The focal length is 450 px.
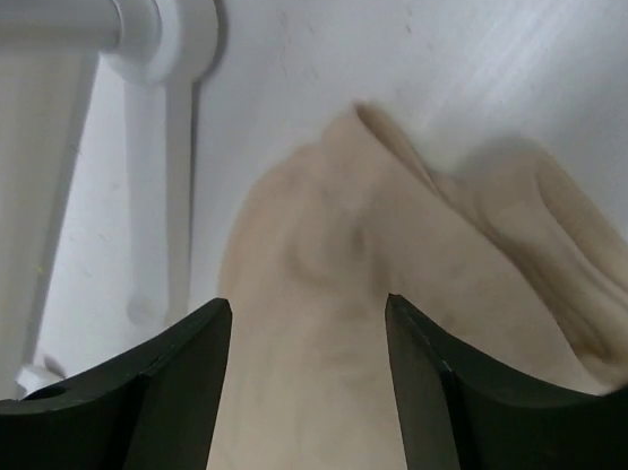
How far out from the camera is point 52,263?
1.188 ft

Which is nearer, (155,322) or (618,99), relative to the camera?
(618,99)

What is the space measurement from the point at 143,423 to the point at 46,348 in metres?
0.402

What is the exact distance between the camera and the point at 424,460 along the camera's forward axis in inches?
3.68

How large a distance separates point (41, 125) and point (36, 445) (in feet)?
0.965

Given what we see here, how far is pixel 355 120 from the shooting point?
205mm

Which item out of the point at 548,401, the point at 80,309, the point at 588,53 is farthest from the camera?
the point at 80,309

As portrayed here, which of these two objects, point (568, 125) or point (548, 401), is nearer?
point (548, 401)

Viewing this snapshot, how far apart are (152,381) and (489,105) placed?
0.164 meters

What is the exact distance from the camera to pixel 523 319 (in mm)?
172

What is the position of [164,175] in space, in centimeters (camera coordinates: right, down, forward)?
(-8.2, -3.2, 24.7)

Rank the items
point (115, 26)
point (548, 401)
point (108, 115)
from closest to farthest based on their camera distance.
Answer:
point (548, 401) → point (115, 26) → point (108, 115)

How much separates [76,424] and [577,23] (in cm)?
19.4

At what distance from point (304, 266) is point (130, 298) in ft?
0.416

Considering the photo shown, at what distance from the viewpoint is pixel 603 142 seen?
169 millimetres

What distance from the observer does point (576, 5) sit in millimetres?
160

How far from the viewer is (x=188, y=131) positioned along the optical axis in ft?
0.801

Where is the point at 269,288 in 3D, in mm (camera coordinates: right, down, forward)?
(-26, 32, 265)

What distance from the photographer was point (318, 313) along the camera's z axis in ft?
0.834

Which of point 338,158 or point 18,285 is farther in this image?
point 18,285

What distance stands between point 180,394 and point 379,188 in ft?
0.445

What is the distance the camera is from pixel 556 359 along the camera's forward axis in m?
0.166

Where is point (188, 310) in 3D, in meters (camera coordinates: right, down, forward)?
(-0.085, 0.051, 0.305)
